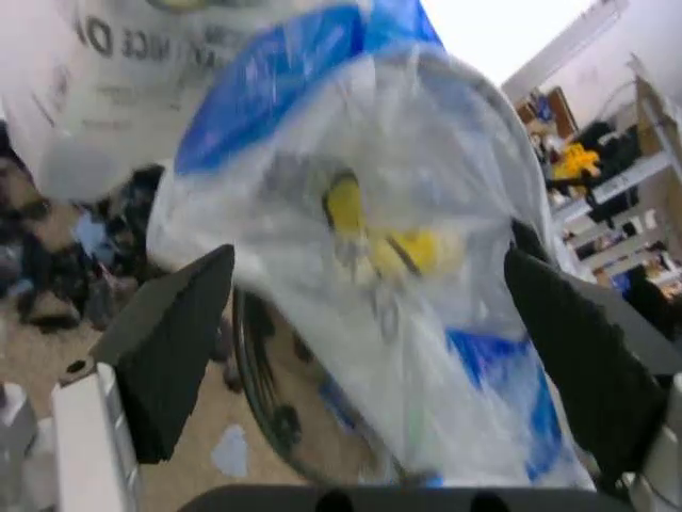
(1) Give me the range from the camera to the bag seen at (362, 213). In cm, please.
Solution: 26 cm or so.
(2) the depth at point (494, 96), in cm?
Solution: 23 cm from the camera.
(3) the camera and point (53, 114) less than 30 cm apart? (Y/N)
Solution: Y
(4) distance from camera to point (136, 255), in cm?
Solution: Roughly 50 cm from the viewpoint.
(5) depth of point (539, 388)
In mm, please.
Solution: Maybe 253 mm.
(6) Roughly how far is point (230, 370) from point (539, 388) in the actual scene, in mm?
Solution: My estimate is 451 mm.
